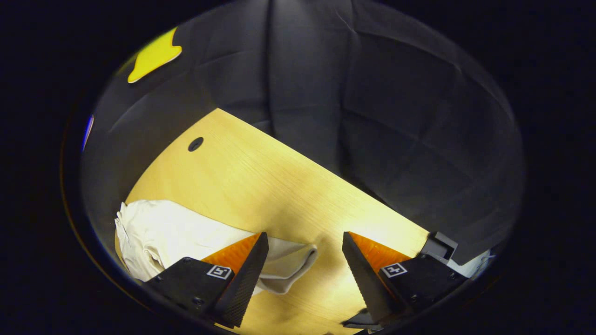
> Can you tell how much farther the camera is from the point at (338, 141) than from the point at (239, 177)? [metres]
The point at (338, 141) is 0.302m farther back.
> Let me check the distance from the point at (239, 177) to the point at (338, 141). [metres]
It comes to 0.434m.
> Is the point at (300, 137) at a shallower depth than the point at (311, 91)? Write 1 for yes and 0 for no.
0
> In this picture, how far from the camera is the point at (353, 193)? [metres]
I'd say 0.225m.
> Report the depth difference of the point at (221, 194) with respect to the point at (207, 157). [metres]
Something like -0.060m.
